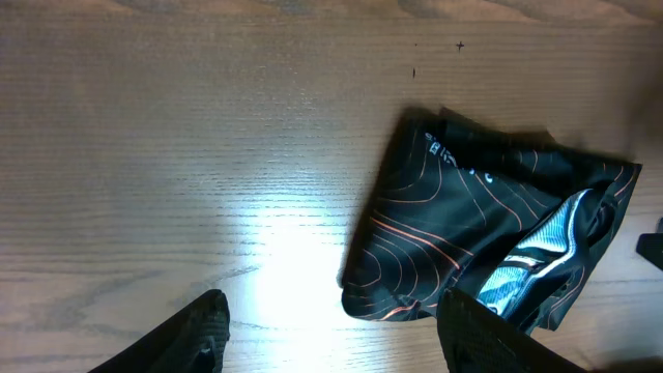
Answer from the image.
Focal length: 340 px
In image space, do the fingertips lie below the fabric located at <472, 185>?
Yes.
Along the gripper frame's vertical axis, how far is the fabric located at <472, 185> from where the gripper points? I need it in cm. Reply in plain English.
Shift 3.4 cm down.
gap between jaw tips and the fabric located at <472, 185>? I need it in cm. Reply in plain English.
18.3 cm in a straight line.
